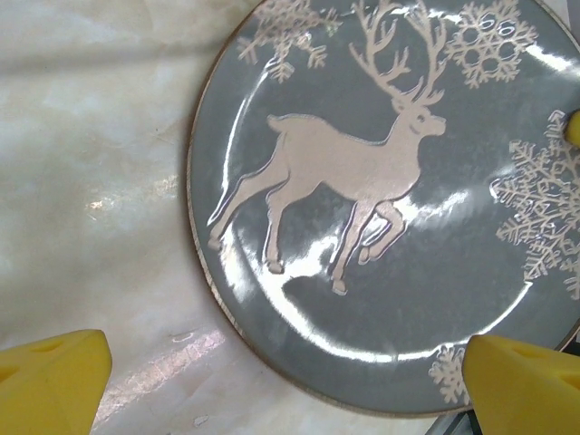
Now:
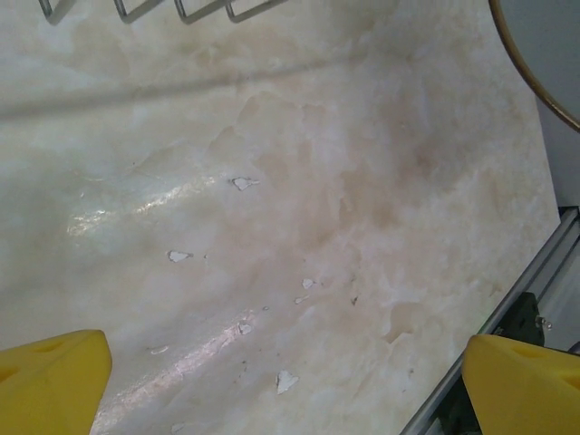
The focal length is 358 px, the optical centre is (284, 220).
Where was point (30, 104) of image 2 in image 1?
[42, 57]
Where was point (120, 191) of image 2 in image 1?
[141, 160]
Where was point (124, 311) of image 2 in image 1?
[145, 293]
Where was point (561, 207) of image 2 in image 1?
out of view
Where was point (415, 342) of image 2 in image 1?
hidden
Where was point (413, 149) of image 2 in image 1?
hidden
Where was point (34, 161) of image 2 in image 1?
[48, 123]
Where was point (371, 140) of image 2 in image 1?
hidden
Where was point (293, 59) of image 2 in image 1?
hidden
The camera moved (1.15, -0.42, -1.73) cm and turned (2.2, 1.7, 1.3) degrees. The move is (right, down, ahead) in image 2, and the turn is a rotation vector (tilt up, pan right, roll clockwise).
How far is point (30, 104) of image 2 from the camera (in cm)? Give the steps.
Same point in image 1: (42, 57)
Lens distortion: small
Without the rotation = (42, 57) rotated by (-2.2, -1.7, -1.3) degrees = (27, 76)
Disparity in y = 76 − 104 = -28 px
Pixels from centre = 76 − 220 = -144 px
Depth = (focal length × move down − pixels from centre × move ahead) / disparity = (358 × (-0.42) − (-144) × (-1.73)) / (-28) = (-150.36 − 249.12) / (-28) = -399.48 / (-28) = 14.3 cm
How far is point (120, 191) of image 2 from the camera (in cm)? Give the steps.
Same point in image 1: (141, 160)
Lens distortion: small
Without the rotation = (141, 160) rotated by (-2.2, -1.7, -1.3) degrees = (128, 177)
Disparity in y = 177 − 191 = -14 px
Pixels from centre = 177 − 220 = -43 px
Depth = (focal length × move down − pixels from centre × move ahead) / disparity = (358 × (-0.42) − (-43) × (-1.73)) / (-14) = (-150.36 − 74.39) / (-14) = -224.75 / (-14) = 16.1 cm
